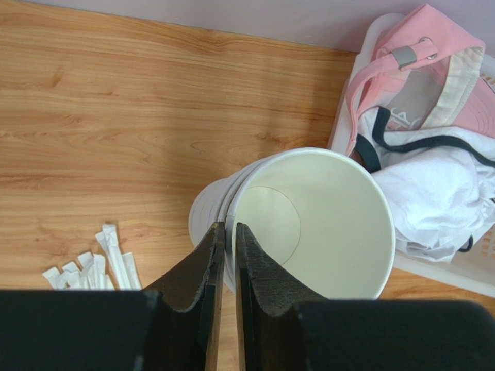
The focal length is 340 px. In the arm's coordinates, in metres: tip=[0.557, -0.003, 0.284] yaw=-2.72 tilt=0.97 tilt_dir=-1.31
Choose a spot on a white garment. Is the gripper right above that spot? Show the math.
White garment: pixel (440, 186)
Spot straight below the gripper: (180, 220)
Gap right in the picture ≈ 0.300 m
Gap up in the picture ≈ 0.043 m
Picture right, in the arm's axes = (cos(yaw), sin(yaw)) = (cos(-2.72), sin(-2.72)) = (-0.912, -0.409)
Picture up, in the arm's axes = (-sin(yaw), cos(yaw)) = (0.409, -0.912)
Move = gap right × picture right + gap up × picture up = 0.300 × (-0.912, -0.409) + 0.043 × (0.409, -0.912) = (-0.256, -0.162) m
Goal = tip + move = (0.557, -0.003) + (-0.256, -0.162) = (0.301, -0.165) m
Distance to move = √((-0.256)² + (-0.162)²) = 0.303 m
Lined up (within 0.02 m)? 0.303 ≥ 0.02, so no
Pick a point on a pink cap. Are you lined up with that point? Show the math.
Pink cap: pixel (431, 77)
Spot straight below the gripper: (180, 220)
Gap right in the picture ≈ 0.285 m
Gap up in the picture ≈ 0.172 m
Picture right, in the arm's axes = (cos(yaw), sin(yaw)) = (cos(-2.72), sin(-2.72)) = (-0.912, -0.409)
Picture up, in the arm's axes = (-sin(yaw), cos(yaw)) = (0.409, -0.912)
Move = gap right × picture right + gap up × picture up = 0.285 × (-0.912, -0.409) + 0.172 × (0.409, -0.912) = (-0.190, -0.273) m
Goal = tip + move = (0.557, -0.003) + (-0.190, -0.273) = (0.367, -0.276) m
Distance to move = √((-0.190)² + (-0.273)²) = 0.333 m
Lined up (within 0.02 m)? 0.333 ≥ 0.02, so no
